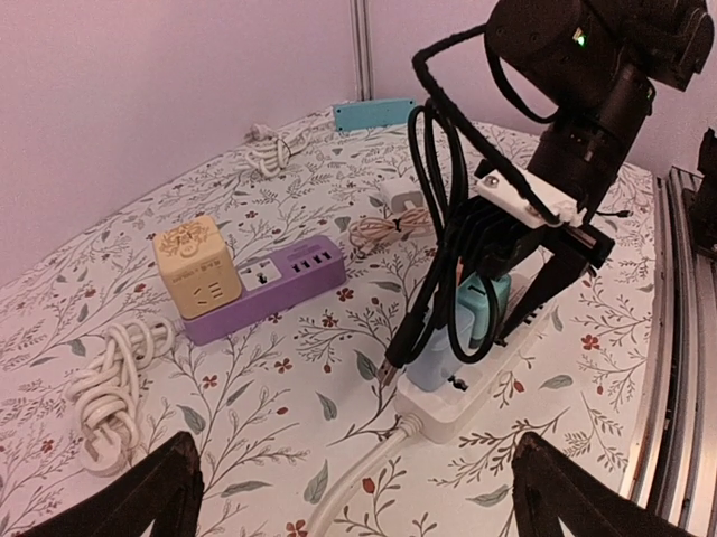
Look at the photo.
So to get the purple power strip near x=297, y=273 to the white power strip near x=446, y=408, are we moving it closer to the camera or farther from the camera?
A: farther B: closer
B
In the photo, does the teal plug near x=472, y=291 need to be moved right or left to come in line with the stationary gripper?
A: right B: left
B
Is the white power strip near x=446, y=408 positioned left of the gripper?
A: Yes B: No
B
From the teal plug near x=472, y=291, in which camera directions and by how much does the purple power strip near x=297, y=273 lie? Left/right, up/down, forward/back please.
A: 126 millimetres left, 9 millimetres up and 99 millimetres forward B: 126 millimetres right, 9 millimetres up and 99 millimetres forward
A
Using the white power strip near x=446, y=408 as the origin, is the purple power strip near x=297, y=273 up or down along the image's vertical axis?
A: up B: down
A
